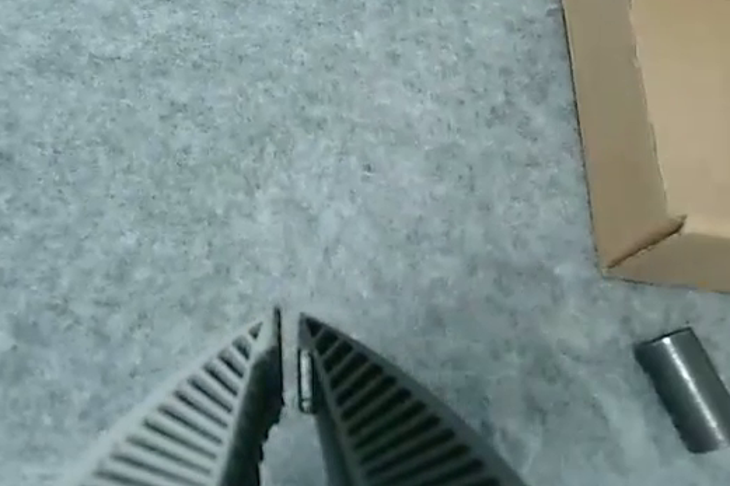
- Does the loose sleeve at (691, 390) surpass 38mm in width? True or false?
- False.
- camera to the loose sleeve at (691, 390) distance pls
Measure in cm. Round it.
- About 18cm.
